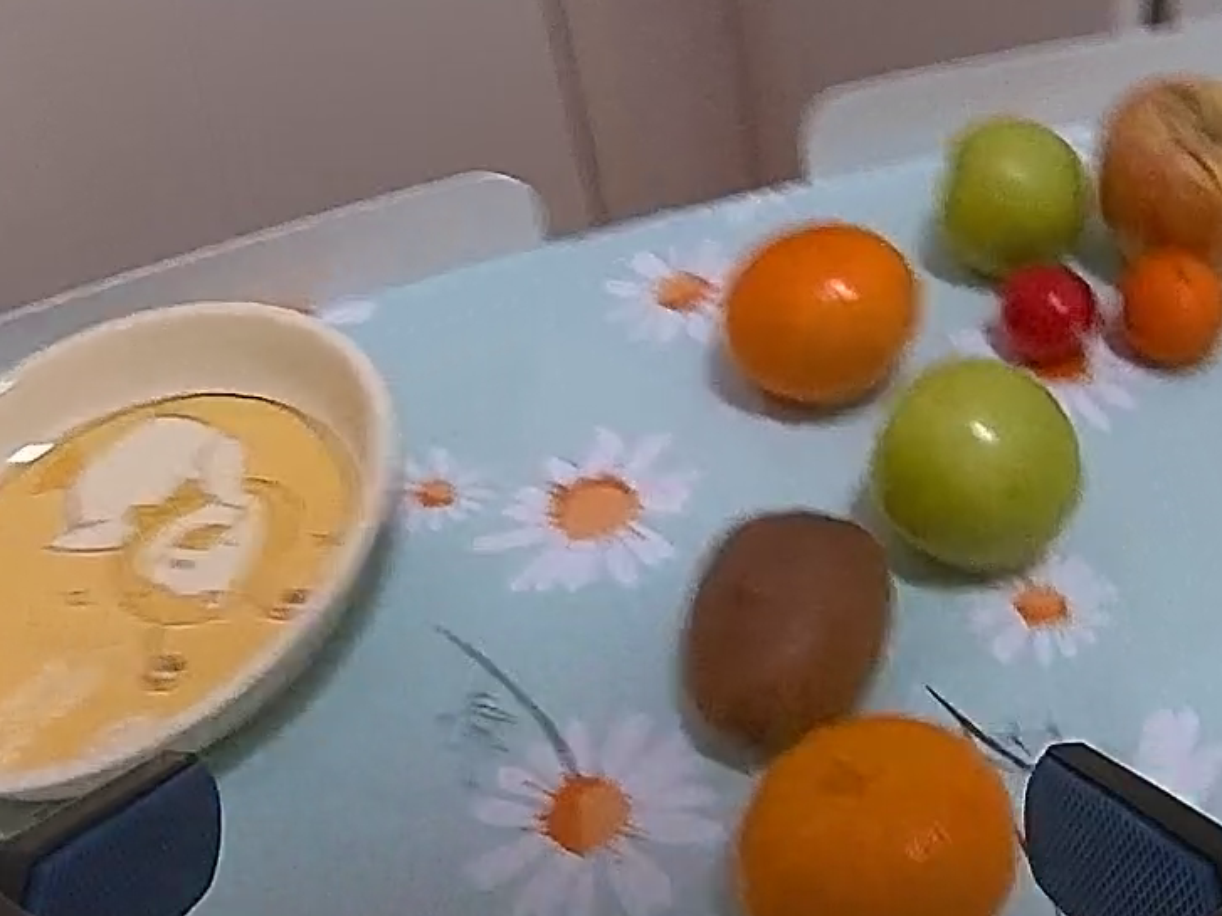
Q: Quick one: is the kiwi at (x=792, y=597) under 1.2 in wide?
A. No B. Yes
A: A
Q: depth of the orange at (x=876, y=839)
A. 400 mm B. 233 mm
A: B
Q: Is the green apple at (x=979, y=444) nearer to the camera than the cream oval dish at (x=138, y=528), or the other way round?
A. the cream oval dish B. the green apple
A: B
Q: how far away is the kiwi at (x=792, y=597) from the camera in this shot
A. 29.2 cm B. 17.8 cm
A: A
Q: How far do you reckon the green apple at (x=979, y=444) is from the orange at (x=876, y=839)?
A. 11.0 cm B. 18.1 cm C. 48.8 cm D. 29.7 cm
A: A
